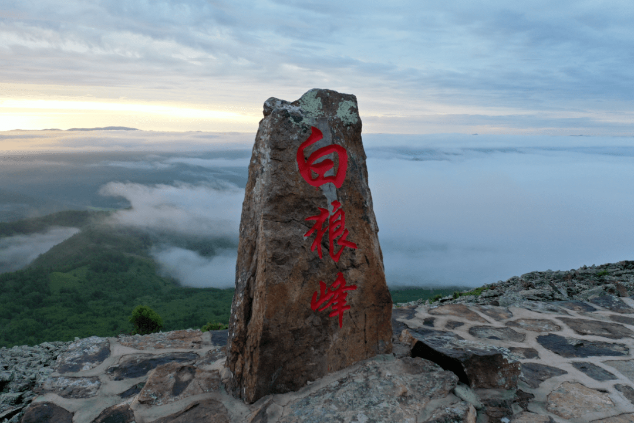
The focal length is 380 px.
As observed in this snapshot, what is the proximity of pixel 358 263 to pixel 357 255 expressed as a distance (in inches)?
3.2

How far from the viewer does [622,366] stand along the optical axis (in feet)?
14.3

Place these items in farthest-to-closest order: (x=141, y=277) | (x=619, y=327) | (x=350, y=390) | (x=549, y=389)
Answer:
(x=141, y=277) > (x=619, y=327) > (x=549, y=389) > (x=350, y=390)

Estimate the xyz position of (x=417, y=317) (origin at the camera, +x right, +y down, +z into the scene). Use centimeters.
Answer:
(150, 159, 568)

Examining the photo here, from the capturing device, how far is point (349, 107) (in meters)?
3.74

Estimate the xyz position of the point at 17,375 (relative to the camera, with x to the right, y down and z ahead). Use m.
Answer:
(-3.59, 1.96, 4.55)

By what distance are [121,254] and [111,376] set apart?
3853 cm

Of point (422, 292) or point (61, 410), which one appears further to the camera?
point (422, 292)

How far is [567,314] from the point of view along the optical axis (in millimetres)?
6020

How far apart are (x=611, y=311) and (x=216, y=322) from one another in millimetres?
6768

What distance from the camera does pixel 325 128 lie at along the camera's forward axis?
3523 millimetres

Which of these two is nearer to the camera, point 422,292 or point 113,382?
point 113,382

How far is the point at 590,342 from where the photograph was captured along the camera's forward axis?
4.95 metres

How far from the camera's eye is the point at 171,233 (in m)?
64.6

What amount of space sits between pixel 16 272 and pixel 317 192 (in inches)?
1317

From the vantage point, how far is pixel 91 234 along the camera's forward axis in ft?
147

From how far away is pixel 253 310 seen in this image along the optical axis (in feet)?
11.0

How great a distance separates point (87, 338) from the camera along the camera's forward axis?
5.30 m

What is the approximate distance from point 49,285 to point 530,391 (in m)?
33.2

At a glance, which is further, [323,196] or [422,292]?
[422,292]

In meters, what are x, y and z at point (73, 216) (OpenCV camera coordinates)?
(-30.78, 0.67, 48.06)

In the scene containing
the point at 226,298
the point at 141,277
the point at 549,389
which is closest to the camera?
the point at 549,389

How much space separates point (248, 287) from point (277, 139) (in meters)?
1.36
